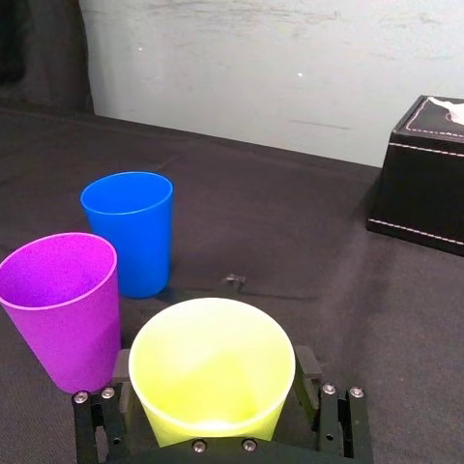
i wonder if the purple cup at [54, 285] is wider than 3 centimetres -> Yep.
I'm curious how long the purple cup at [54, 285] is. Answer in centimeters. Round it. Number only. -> 9
